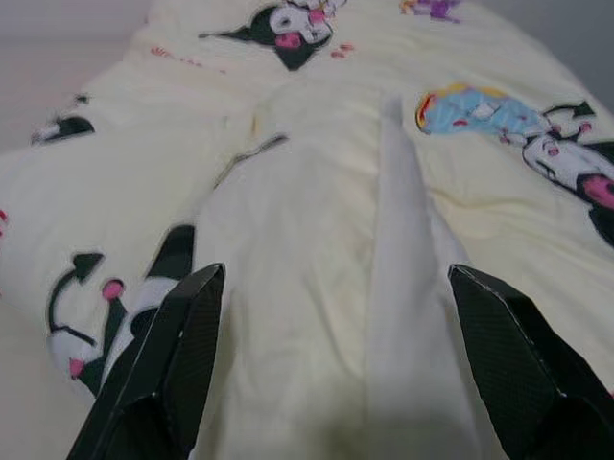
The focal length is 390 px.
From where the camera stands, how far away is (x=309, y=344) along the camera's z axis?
124mm

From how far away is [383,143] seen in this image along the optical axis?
0.208 metres

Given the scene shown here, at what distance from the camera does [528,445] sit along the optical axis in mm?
75

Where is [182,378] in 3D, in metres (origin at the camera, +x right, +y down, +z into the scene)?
(-0.024, 0.030, 0.076)

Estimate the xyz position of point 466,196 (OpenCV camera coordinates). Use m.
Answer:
(0.138, -0.025, 0.342)

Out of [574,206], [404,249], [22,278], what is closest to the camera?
[404,249]

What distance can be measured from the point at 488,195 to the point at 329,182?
211mm

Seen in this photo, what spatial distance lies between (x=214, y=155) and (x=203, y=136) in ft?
0.100

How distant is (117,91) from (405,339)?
20.40 inches

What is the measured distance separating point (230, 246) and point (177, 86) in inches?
16.66

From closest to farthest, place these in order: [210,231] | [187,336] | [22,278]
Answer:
1. [187,336]
2. [210,231]
3. [22,278]

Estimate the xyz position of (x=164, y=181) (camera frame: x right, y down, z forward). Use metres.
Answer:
(-0.104, -0.031, 0.282)

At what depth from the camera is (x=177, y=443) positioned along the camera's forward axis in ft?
0.236

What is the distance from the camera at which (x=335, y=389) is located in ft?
0.376

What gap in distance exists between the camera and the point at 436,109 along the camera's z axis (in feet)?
1.495

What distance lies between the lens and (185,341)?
0.257 ft

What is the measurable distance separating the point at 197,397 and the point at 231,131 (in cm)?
27.5

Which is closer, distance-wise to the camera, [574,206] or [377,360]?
[377,360]

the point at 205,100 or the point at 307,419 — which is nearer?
the point at 307,419

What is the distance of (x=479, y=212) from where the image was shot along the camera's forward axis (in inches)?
12.80

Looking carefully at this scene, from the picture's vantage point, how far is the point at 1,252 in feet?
0.928

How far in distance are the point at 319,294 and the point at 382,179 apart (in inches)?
2.82

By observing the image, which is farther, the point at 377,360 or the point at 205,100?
the point at 205,100
